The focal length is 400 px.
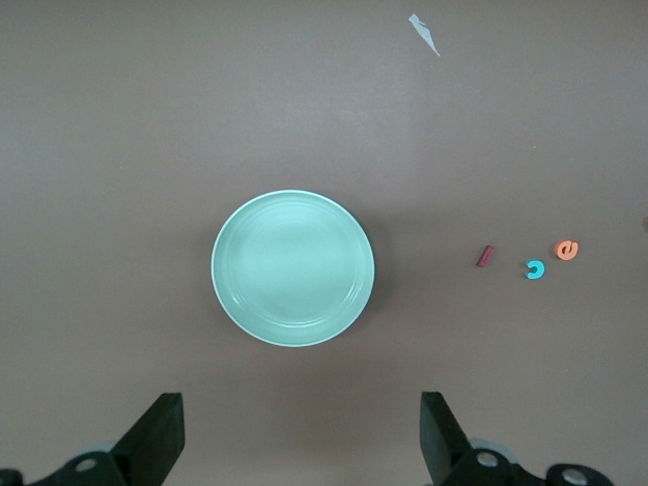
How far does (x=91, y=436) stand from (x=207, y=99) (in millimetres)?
491

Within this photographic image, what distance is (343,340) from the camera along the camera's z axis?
531 millimetres

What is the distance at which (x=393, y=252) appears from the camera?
1.664ft

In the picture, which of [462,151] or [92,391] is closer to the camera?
[462,151]

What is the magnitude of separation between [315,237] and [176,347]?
24.0cm

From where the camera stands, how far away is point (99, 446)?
22.29 inches

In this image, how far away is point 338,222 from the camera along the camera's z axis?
1.608ft

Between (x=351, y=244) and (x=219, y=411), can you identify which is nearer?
(x=351, y=244)

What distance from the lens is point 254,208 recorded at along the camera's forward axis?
48.4 cm

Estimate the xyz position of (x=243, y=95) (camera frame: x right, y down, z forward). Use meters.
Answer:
(-0.094, -0.172, 0.471)

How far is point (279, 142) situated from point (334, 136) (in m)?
0.066

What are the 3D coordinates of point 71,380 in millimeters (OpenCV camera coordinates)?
(-346, 189, 546)

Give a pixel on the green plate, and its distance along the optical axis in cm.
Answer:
(293, 267), 50.7 cm

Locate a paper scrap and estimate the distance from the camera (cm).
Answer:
(425, 34), 45.7 cm

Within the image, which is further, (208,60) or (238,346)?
(238,346)

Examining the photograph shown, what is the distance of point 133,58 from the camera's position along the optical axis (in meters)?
0.464

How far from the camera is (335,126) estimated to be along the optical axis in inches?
18.80

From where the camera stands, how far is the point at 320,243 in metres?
0.500

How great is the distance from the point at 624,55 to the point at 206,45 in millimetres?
480
